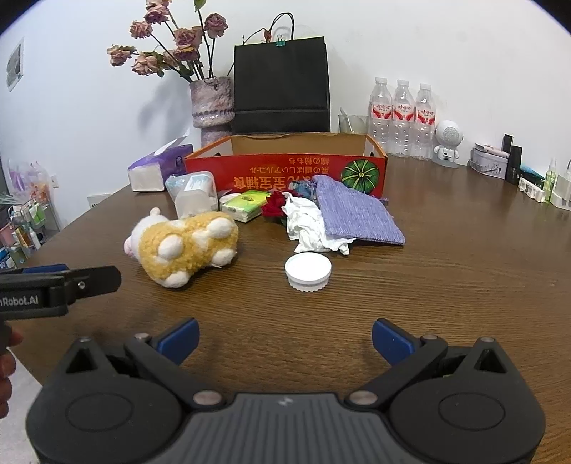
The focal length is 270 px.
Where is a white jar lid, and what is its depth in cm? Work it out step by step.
Position in the image: (308, 270)
Edge pixels: (284, 272), (331, 272)
Size in the image = 331 - 284 = 47 px
Physical size: about 4.0 cm
Depth = focal length * physical size / size in the image = 270 * 4.0 / 47 = 23.0 cm
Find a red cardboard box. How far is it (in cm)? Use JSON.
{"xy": [286, 168], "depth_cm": 38.2}
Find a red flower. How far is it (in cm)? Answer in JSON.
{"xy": [275, 207], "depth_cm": 32.0}
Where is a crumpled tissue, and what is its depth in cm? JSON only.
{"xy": [309, 225], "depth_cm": 27.9}
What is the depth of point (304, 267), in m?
0.231
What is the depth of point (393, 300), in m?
0.213
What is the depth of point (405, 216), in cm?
34.1
